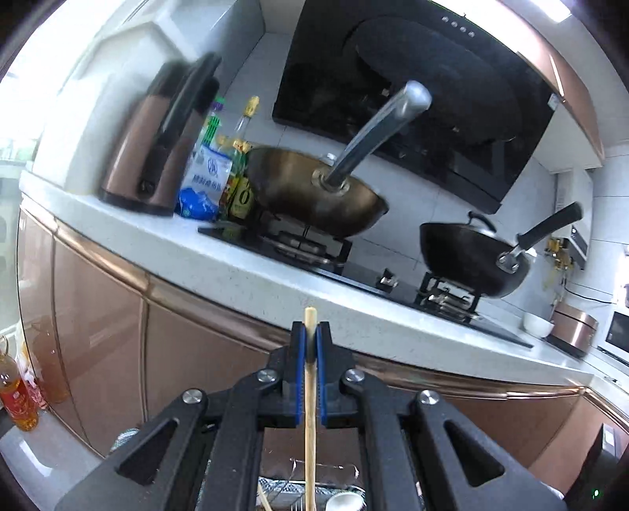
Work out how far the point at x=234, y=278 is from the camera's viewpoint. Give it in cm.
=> The depth is 23cm.
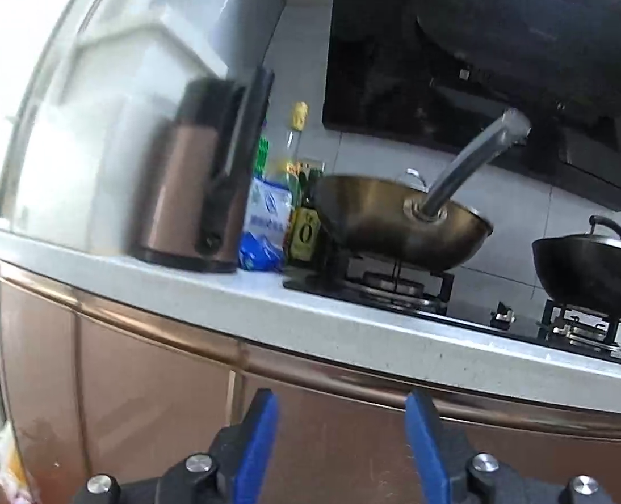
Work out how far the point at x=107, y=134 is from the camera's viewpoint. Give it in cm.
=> The depth is 39cm.
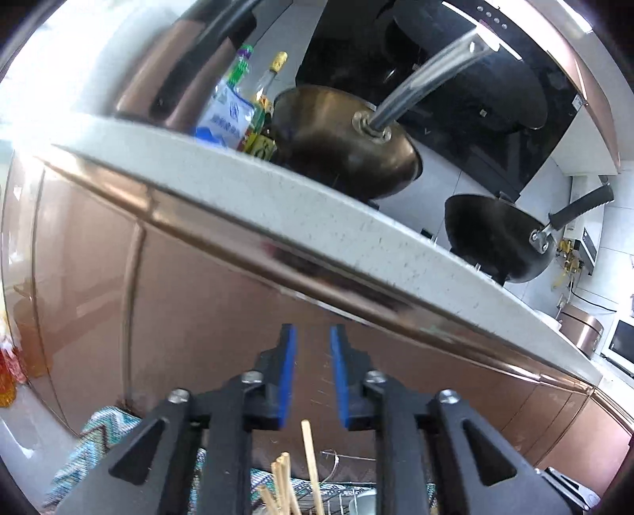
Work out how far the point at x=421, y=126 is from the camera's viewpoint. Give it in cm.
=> The depth is 63cm.
